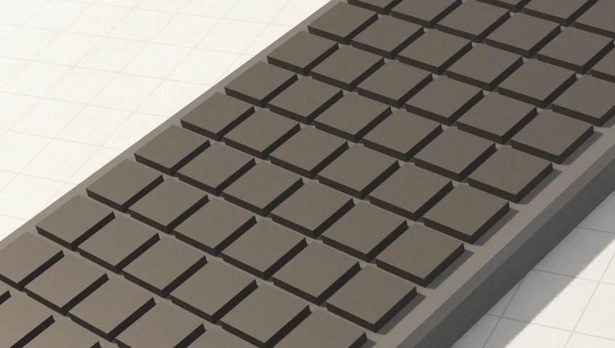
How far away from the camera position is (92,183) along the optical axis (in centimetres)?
44.2

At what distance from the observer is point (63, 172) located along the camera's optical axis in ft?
1.576

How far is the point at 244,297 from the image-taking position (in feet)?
1.286

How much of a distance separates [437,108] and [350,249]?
0.062 metres

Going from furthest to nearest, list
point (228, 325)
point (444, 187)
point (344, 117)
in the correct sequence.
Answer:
point (344, 117) → point (444, 187) → point (228, 325)

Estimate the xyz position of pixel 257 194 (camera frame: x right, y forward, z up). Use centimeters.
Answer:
(-1.4, 42.2, -0.6)

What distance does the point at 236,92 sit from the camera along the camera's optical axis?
18.39 inches

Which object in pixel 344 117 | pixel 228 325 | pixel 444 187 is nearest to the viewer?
pixel 228 325

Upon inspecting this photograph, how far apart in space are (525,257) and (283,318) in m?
0.065

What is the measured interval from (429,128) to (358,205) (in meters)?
0.037

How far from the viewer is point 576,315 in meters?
0.384

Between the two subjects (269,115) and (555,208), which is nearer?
(555,208)

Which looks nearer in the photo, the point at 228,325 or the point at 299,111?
the point at 228,325

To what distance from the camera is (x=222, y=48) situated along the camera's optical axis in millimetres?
522

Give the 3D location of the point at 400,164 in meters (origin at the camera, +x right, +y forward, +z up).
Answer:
(0.026, 0.425, 0.002)

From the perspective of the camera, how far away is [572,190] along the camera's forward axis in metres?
0.403

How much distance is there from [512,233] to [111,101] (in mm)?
170

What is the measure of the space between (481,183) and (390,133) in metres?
0.037

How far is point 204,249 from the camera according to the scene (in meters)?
0.410

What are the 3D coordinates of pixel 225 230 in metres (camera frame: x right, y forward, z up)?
(-0.022, 0.412, -0.015)

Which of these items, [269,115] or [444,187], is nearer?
[444,187]

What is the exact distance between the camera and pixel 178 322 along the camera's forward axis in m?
0.385

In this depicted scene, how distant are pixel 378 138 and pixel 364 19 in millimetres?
66
